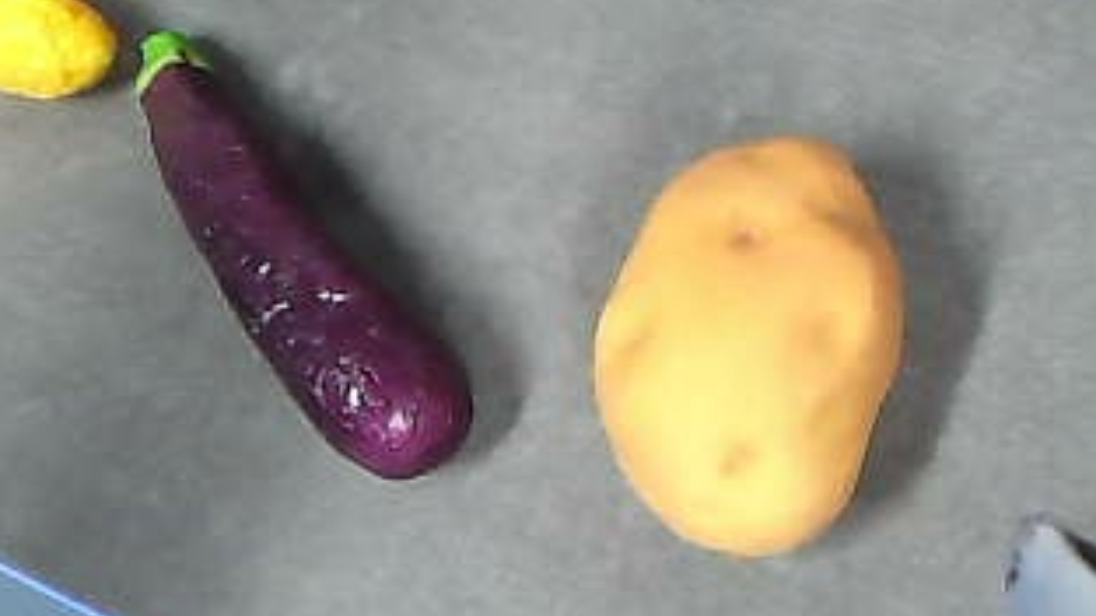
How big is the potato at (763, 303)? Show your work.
Real size: about 9.0 cm
Edge pixels: (680, 532), (822, 141)
Size in pixels = sqrt((822 - 680)^2 + (532 - 141)^2) = 416 px
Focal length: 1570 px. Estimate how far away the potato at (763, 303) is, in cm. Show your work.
Depth = focal length * real size / size in pixels = 1570 * 9.0 / 416 = 34.0 cm
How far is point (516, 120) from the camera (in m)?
0.425
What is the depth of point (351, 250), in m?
0.431
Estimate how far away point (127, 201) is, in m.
0.462
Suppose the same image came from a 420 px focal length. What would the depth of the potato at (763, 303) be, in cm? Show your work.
Depth = focal length * real size / size in pixels = 420 * 9.0 / 416 = 9.1 cm
